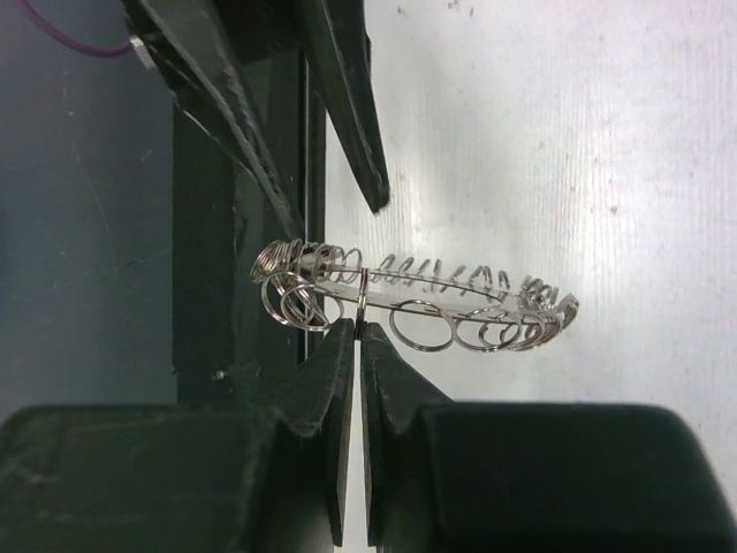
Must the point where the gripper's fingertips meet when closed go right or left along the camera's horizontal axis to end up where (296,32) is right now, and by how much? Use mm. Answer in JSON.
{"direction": "left", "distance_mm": 22}

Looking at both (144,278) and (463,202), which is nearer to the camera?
(463,202)

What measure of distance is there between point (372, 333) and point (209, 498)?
10.1 cm

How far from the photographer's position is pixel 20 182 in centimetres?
50.1

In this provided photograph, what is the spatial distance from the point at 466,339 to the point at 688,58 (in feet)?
0.810

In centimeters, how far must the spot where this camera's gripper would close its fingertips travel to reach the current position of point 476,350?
21.8

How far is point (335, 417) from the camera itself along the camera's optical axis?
0.082 m

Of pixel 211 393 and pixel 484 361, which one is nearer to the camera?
pixel 484 361

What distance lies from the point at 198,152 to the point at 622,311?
38.2cm

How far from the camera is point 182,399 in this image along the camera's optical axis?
0.431 m

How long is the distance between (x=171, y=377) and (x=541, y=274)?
0.348m

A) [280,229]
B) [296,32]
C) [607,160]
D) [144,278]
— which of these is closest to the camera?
[296,32]

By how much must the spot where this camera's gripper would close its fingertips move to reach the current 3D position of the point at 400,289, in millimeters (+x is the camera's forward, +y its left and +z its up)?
(214, -30, 7)

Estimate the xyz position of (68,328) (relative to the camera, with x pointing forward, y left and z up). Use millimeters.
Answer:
(478, 317, -58)

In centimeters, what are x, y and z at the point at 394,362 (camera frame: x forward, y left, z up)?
(10.4, -0.6, -2.0)

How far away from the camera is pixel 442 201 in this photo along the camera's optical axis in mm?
356

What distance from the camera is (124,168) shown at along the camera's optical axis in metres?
0.454

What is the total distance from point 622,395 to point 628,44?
24.7 cm

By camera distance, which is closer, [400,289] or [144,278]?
[400,289]

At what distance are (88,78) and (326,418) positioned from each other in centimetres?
54.0

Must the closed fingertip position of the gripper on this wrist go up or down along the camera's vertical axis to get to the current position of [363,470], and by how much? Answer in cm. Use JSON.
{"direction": "down", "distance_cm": 14.4}

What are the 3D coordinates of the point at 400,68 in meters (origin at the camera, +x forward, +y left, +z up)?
(0.366, -0.028, 0.167)

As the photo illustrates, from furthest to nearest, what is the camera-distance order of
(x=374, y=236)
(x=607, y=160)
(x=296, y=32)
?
(x=374, y=236), (x=607, y=160), (x=296, y=32)

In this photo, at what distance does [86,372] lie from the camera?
470mm

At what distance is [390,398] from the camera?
8.3 cm

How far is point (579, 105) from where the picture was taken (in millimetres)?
325

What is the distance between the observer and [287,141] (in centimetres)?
39.8
